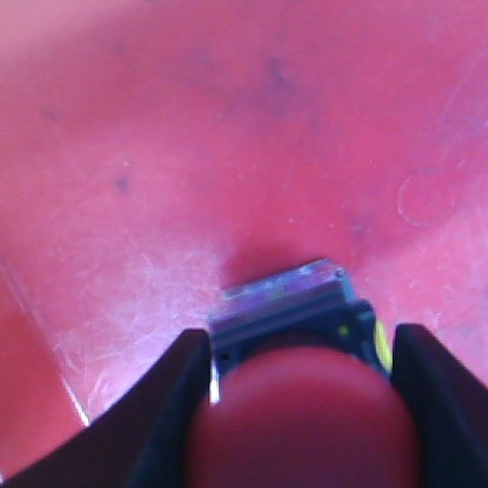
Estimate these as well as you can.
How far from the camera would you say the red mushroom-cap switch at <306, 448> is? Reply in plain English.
92 mm, roughly.
